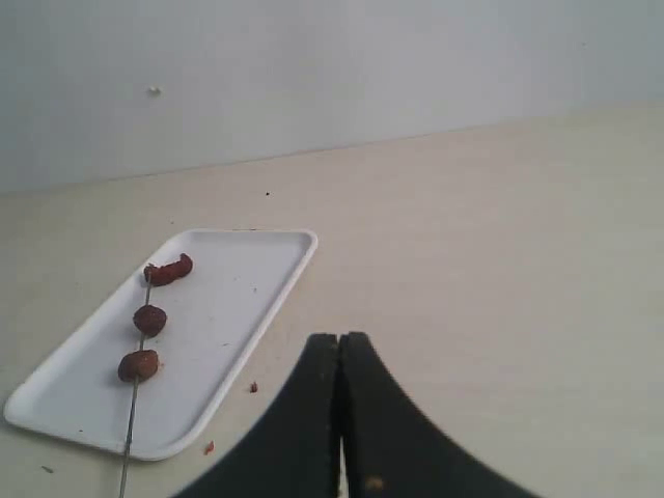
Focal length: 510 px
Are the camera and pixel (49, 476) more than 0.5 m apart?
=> no
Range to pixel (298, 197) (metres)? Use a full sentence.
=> Judging by eye, pixel (298, 197) is 0.607 m from the camera.
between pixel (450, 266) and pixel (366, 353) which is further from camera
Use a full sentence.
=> Depth comparison of pixel (450, 266) and pixel (366, 353): the farther is pixel (450, 266).
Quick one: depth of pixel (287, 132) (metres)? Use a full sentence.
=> The distance from the camera to pixel (287, 132) is 0.704 m.
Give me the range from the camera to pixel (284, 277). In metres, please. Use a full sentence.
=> The camera's distance to pixel (284, 277) comes out to 0.475 m.
